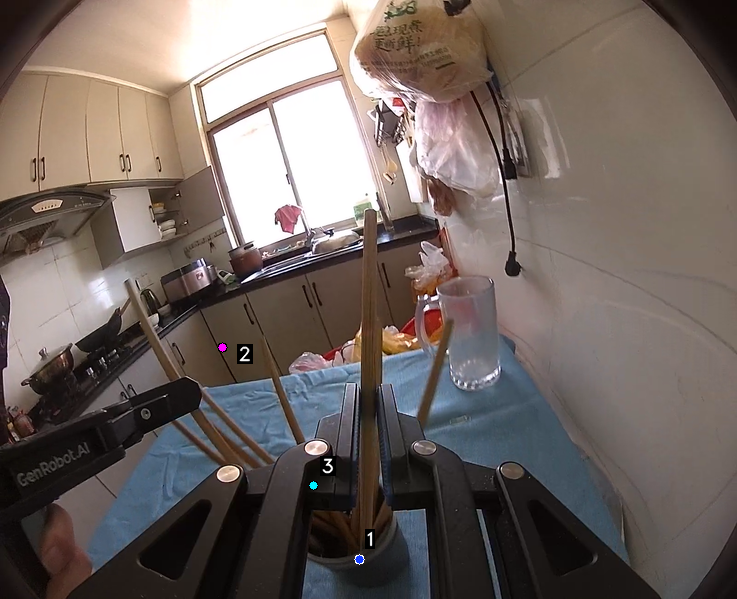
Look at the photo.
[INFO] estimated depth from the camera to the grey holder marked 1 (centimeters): 14
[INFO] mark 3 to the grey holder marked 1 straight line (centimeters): 13
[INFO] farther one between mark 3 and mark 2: mark 2
